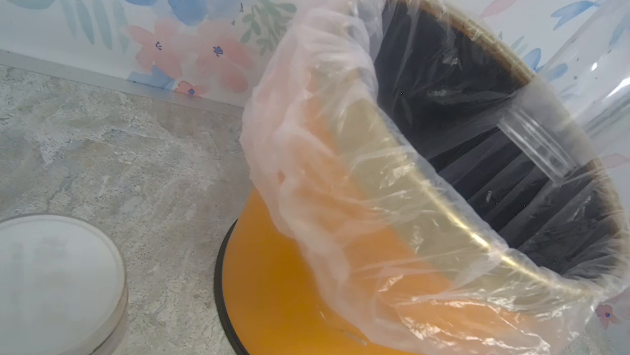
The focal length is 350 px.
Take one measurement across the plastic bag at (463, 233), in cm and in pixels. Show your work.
True span ~ 19.4 cm
Edges: (299, 12), (553, 354)
Span in the image = sqrt((553 - 299)**2 + (354 - 12)**2) = 426 px
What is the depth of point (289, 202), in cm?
16.1
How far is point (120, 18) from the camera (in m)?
0.38
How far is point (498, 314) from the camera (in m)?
0.15
